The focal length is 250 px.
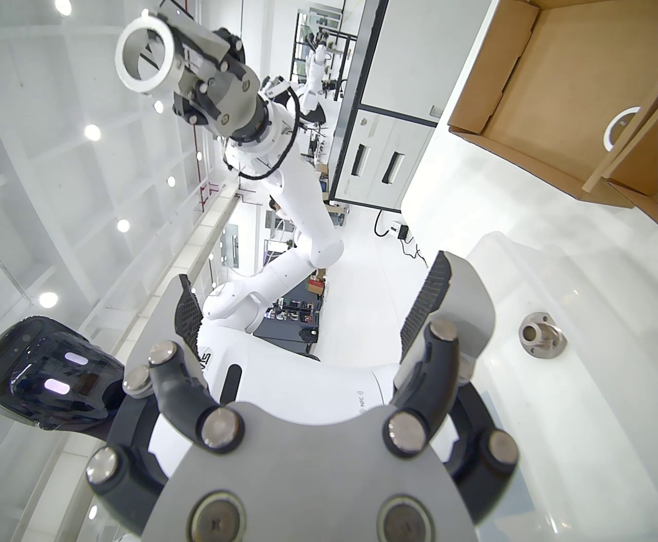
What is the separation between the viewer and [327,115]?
193.2 cm

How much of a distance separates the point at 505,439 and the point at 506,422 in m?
0.364

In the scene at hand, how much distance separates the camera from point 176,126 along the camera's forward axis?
5574 millimetres

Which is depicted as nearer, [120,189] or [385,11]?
[385,11]

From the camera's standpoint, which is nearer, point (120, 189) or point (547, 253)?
point (547, 253)

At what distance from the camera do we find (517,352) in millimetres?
317

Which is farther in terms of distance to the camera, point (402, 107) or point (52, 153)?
point (52, 153)

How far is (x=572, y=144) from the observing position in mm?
277

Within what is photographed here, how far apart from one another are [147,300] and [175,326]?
673.7 cm

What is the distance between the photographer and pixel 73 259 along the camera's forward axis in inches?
150.51

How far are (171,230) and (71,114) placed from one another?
9.643 ft

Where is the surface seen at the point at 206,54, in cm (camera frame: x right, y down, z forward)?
(-8.4, -15.8, 18.1)

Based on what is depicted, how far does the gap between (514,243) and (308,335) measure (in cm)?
559.7

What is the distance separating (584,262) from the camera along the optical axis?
0.829 ft

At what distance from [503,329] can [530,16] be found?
1.611ft

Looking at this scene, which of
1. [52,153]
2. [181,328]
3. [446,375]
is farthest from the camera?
[52,153]

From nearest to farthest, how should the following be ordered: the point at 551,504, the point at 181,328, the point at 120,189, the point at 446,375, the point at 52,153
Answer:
1. the point at 446,375
2. the point at 181,328
3. the point at 551,504
4. the point at 52,153
5. the point at 120,189

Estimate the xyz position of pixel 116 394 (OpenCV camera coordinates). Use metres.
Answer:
(-0.371, 0.248, 0.440)

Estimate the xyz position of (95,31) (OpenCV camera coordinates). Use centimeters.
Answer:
(-319.1, -331.9, 318.9)

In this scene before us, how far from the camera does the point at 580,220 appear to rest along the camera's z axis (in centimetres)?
26.3

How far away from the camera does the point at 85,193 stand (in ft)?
12.519

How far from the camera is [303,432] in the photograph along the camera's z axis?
60mm

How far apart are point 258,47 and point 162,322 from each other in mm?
7277
